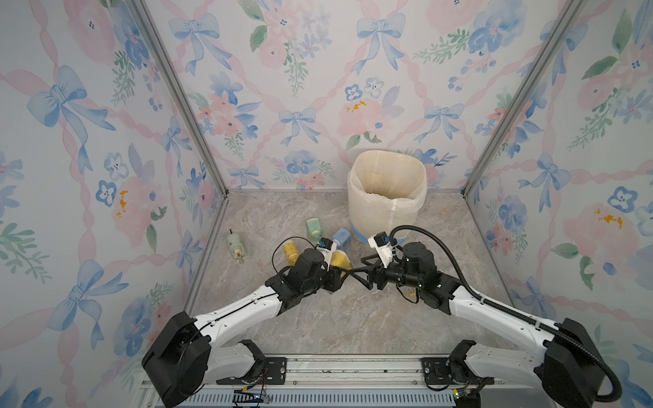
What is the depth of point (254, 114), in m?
0.967
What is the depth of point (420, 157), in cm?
112.3
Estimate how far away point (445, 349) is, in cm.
80.1
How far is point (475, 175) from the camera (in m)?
1.173
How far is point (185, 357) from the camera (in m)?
0.408
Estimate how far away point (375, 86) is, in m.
0.896
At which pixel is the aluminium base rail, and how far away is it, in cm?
(312, 380), 74.9 cm
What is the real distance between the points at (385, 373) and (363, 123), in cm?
87.5
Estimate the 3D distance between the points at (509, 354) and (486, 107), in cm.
83.4
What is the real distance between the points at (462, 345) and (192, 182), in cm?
107.9
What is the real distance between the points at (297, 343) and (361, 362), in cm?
21.0
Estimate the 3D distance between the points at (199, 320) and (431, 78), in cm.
97.3
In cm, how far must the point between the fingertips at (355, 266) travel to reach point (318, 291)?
13.7
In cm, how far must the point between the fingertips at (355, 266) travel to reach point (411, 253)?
20.2
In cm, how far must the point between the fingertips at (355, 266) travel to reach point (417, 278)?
20.2
